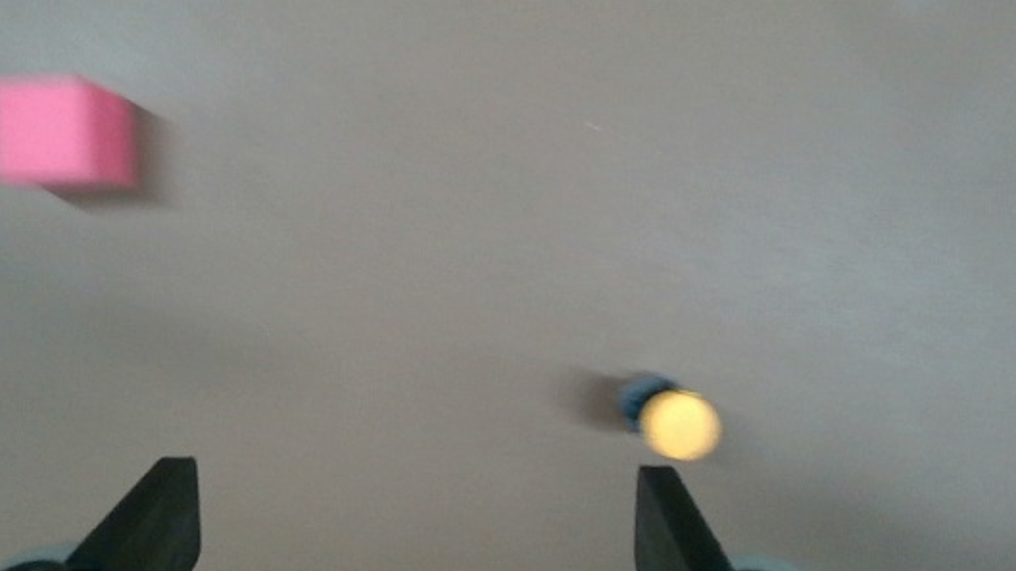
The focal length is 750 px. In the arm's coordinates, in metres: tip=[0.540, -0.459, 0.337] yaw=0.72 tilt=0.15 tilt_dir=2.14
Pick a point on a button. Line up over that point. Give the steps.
Button: at (677, 423)
Going straight down, the gripper lands at: (441, 344)
Error right in the image ≈ 0.137 m
Error up in the image ≈ -0.041 m
Image right, in the arm's axes = (cos(yaw), sin(yaw)) = (cos(0.72), sin(0.72)) = (0.752, 0.659)
Image up, in the arm's axes = (-sin(yaw), cos(yaw)) = (-0.659, 0.752)
Move = error right · image right + error up · image up = 0.137 · (0.752, 0.659) + (-0.041) · (-0.659, 0.752) = (0.130, 0.059) m
Goal = tip + move = (0.540, -0.459) + (0.130, 0.059) = (0.670, -0.400) m
Length of the move = √(0.130² + 0.059²) = 0.143 m
Lined up before moving (within 0.02 m)? 0.143 ≥ 0.02, so no
